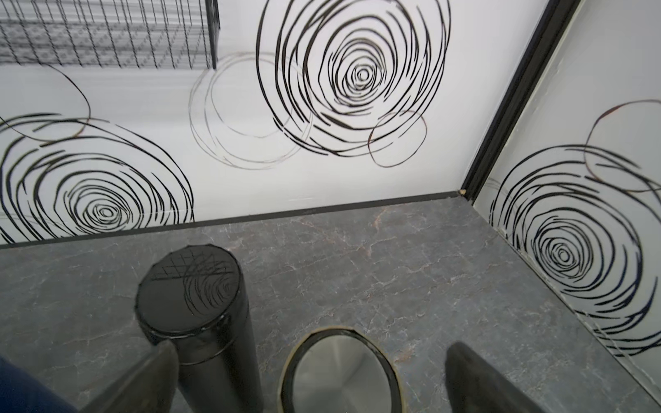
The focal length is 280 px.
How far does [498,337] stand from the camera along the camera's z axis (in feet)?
1.353

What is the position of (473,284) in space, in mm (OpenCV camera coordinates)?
(231, 118, 474)

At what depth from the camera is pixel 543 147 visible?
20.79 inches

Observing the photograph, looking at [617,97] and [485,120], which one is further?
[485,120]

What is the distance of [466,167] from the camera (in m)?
0.651

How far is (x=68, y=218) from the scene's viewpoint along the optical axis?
46.2 centimetres

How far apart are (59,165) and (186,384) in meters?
0.441

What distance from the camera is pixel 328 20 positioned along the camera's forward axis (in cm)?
39.5

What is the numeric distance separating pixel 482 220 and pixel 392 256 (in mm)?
231

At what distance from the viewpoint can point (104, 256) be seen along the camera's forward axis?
431 millimetres

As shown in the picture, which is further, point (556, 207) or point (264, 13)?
point (556, 207)

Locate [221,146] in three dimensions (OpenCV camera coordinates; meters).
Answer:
(-0.193, -0.099, 0.469)

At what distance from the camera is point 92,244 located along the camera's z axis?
1.458ft

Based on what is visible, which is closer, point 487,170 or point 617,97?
point 617,97

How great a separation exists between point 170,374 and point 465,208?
628 mm

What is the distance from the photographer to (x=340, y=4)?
0.387 meters

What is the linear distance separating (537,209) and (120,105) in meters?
0.739
